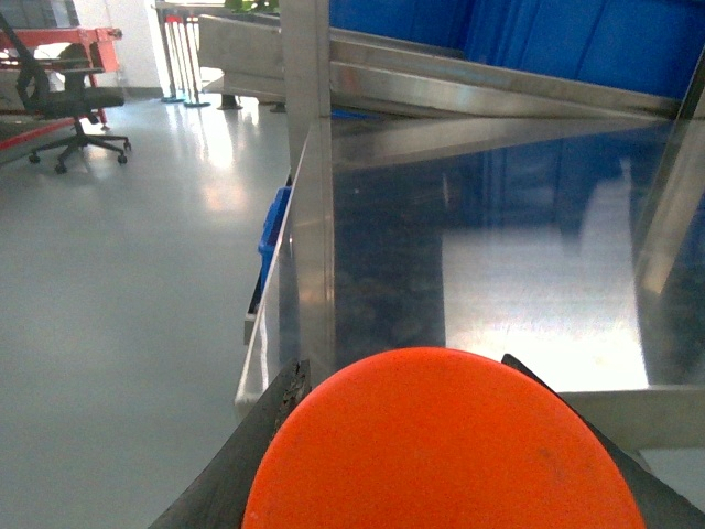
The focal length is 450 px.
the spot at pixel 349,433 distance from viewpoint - 61 millimeters
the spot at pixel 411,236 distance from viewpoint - 361 millimeters
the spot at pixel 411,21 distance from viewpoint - 1122 millimeters
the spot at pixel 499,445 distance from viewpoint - 61 millimeters
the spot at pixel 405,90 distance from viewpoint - 673 millimeters
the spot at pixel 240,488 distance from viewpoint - 63 millimeters
